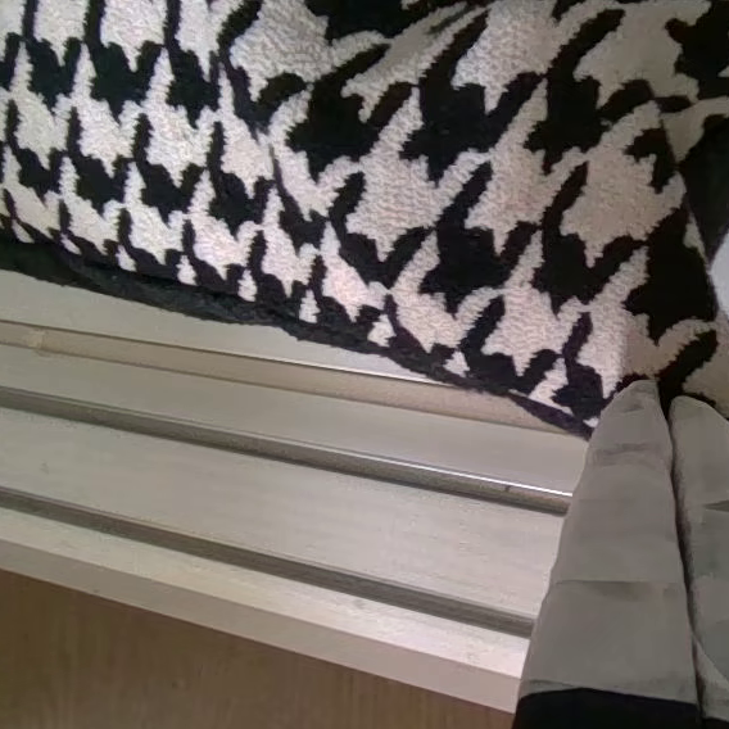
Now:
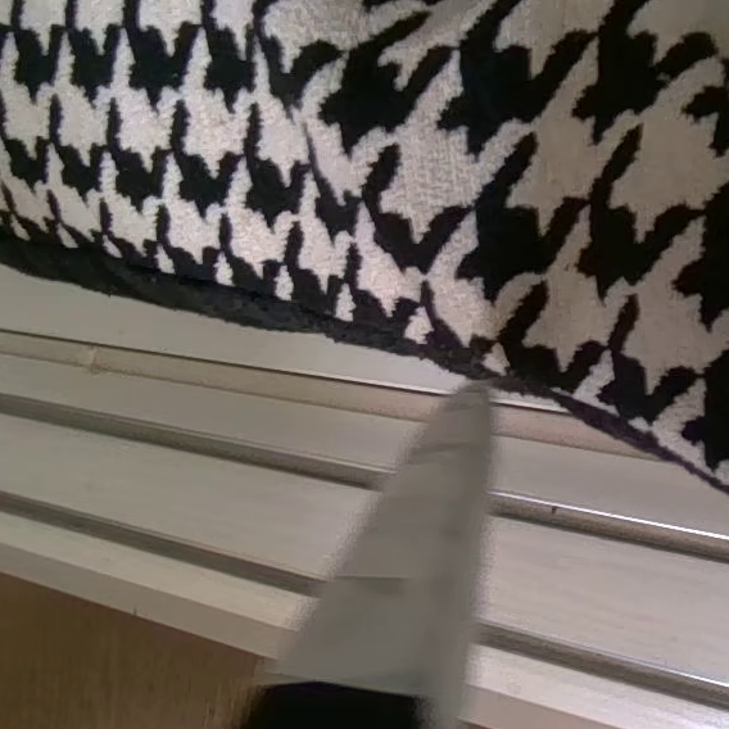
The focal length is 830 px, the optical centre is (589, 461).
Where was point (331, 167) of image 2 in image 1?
[298, 189]
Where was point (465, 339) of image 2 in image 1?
[427, 346]
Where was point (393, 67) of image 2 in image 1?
[356, 99]
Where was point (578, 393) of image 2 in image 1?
[534, 394]
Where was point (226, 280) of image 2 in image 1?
[189, 280]
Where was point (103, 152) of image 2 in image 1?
[63, 156]
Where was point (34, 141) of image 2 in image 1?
out of view
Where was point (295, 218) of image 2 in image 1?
[259, 228]
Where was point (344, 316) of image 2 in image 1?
[308, 318]
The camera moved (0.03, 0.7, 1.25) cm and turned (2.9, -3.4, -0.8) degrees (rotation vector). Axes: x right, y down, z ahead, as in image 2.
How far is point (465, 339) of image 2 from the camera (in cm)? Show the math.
Match in image 1: (427, 346)
Lens distortion: small
Without the rotation = (427, 346) rotated by (-2.9, 3.4, 0.8) degrees = (480, 388)
Parallax in y = 388 - 339 = 49 px
Pixels from centre = 388 - 461 = -73 px
Depth = (focal length * move down - pixels from centre * move ahead) / parallax = (830 * 0.7 - (-73) * 1.25) / 49 = (581 - (-91.25)) / 49 = 672.25 / 49 = 13.7 cm
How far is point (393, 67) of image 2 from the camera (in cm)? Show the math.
Match in image 1: (356, 99)
Lens distortion: small
Without the rotation = (356, 99) rotated by (-2.9, 3.4, 0.8) degrees = (417, 150)
Parallax in y = 150 - 67 = 83 px
Pixels from centre = 150 - 461 = -311 px
Depth = (focal length * move down - pixels from centre * move ahead) / parallax = (830 * 0.7 - (-311) * 1.25) / 83 = (581 - (-388.75)) / 83 = 969.75 / 83 = 11.7 cm
